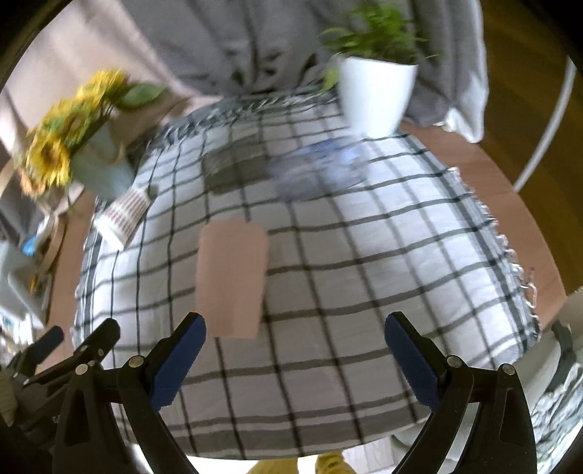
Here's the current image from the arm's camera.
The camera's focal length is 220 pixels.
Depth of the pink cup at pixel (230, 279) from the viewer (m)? 0.198 meters
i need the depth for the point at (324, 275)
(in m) 0.244 meters
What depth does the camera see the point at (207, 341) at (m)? 0.220 meters
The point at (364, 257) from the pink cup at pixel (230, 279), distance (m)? 0.148 meters
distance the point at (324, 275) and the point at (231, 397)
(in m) 0.167 meters
